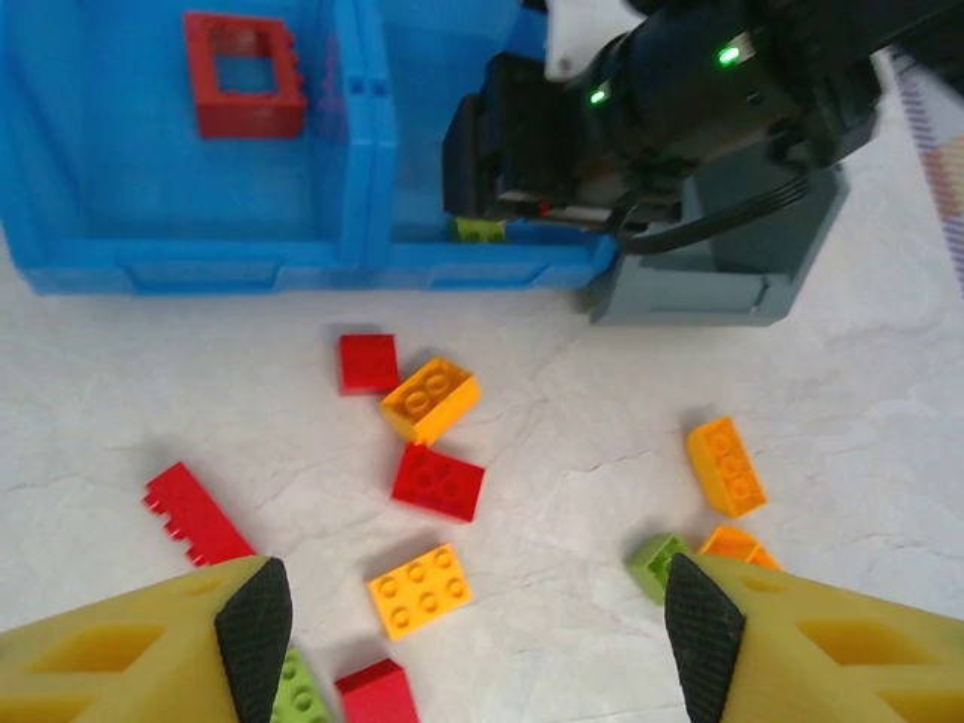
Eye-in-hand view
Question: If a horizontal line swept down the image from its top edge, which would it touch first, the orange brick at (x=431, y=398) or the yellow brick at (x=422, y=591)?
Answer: The orange brick

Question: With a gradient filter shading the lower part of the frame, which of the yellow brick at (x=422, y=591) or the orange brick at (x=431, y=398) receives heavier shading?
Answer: The yellow brick

